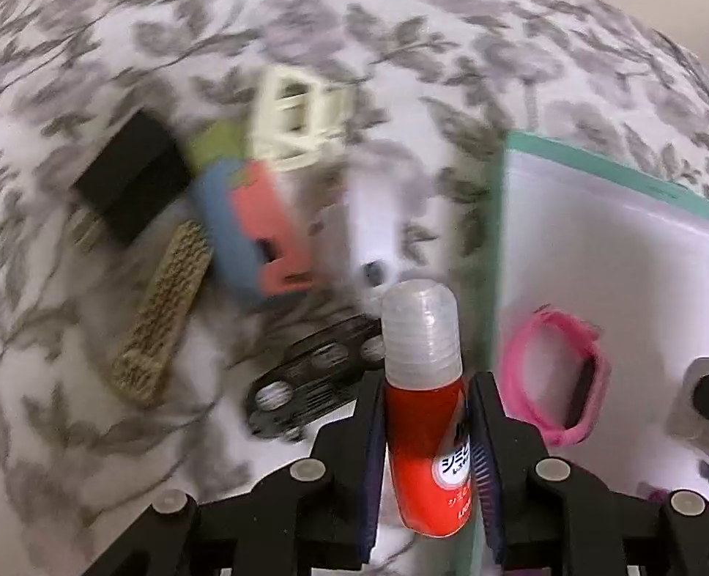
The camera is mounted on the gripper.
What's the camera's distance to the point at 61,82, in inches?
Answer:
around 9.2 in
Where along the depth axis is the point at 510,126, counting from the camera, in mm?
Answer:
around 265 mm
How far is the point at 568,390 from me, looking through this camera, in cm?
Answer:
around 20.9 cm
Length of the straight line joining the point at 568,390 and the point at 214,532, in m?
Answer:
around 0.193 m
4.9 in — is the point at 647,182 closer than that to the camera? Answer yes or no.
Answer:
no
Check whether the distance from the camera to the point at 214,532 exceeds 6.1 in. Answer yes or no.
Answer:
no
